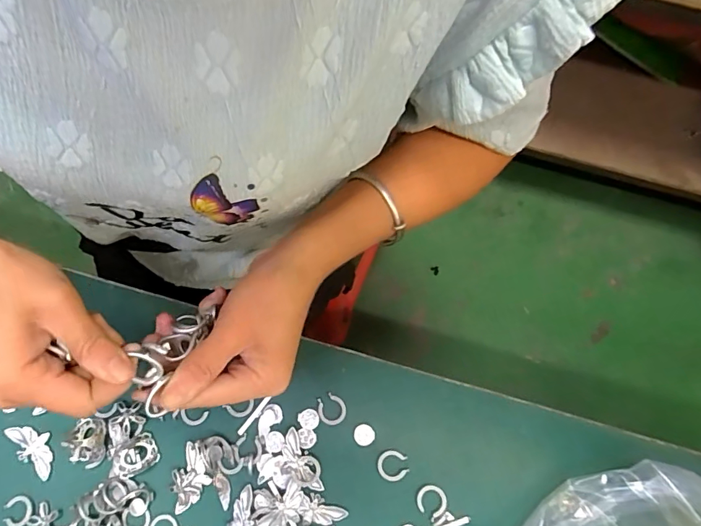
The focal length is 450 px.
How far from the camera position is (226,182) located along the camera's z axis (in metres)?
0.224

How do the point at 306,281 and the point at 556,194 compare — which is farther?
the point at 556,194

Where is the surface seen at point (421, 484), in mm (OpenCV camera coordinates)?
(51, 164, 343)

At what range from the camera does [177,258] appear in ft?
1.480

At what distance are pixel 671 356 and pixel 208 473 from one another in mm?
1103

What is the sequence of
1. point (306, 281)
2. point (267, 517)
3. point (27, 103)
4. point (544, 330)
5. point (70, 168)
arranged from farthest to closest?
point (544, 330) → point (267, 517) → point (306, 281) → point (70, 168) → point (27, 103)

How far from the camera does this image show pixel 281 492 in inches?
13.06

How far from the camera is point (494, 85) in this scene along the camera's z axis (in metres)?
0.228

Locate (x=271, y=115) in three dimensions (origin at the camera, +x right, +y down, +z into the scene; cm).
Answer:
(-3.6, -6.7, 20.4)

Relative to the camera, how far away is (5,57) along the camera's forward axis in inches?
7.15

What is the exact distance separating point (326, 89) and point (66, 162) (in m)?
0.133

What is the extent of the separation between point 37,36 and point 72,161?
56 mm

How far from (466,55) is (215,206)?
149mm

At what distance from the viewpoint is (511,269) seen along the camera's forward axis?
1.127 meters

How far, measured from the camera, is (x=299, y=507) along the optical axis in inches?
12.99

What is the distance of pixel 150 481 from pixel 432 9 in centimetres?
35.4

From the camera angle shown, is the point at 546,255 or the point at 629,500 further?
the point at 546,255

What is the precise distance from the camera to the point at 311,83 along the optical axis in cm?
20.3

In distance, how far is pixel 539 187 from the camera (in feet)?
3.791

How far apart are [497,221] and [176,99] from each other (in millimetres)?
1038

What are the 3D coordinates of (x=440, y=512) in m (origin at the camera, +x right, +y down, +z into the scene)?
(0.064, 0.182, 0.339)

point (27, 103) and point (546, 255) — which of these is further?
point (546, 255)

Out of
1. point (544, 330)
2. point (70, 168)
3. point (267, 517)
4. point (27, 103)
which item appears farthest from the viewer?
point (544, 330)
